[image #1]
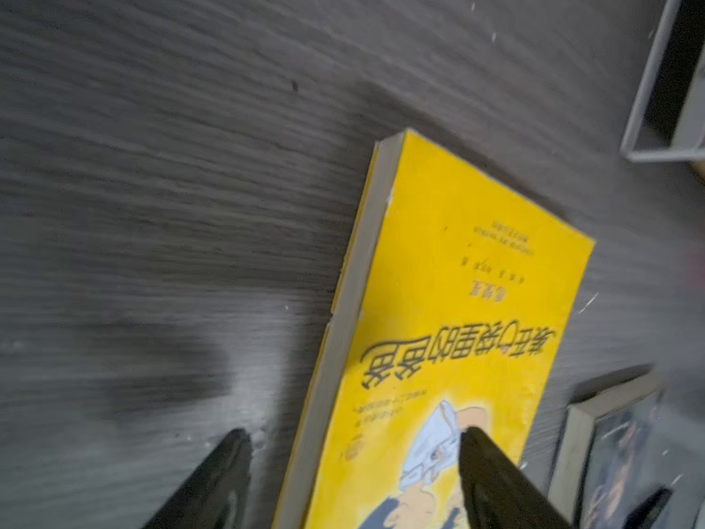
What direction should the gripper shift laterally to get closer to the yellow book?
right

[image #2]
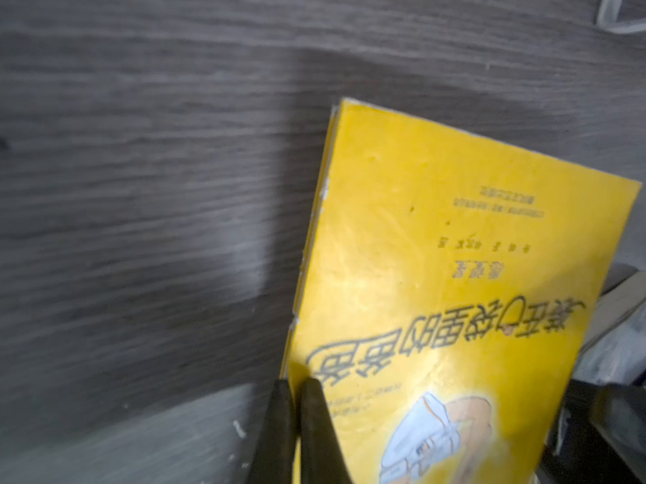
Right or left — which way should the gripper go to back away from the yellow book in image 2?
left

